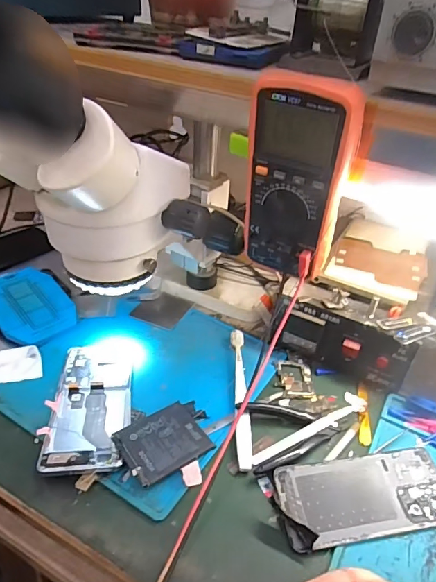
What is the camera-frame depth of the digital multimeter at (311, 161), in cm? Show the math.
Opposite edges: (314, 75), (280, 274)
Physical size parallel to the image plane ≈ 18.6 cm
Apparent size = sqrt((314 - 280)^2 + (274 - 75)^2) = 202 px
Focal length ≈ 420 px
Depth = focal length * physical size / apparent size = 420 * 18.6 / 202 = 38.7 cm
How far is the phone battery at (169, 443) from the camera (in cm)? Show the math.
Opposite edges: (124, 463), (204, 414)
Physical size parallel to the image plane ≈ 9.1 cm
Apparent size = sqrt((204 - 124)^2 + (463 - 414)^2) = 94 px
Depth = focal length * physical size / apparent size = 420 * 9.1 / 94 = 40.7 cm
